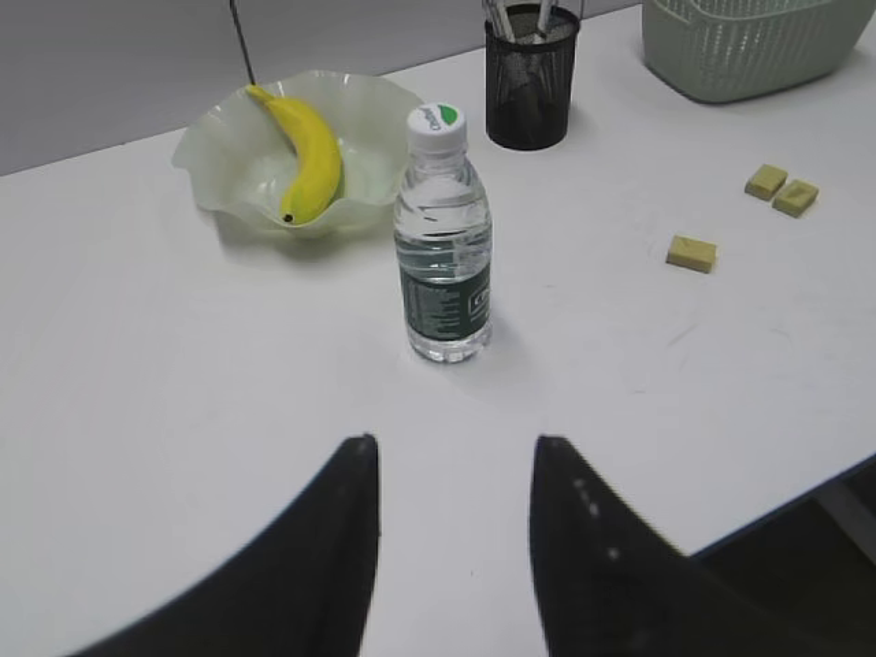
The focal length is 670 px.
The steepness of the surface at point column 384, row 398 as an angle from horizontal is 0°.
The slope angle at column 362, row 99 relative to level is 52°.
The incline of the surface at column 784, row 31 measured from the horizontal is 85°.
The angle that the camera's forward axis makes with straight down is 42°.
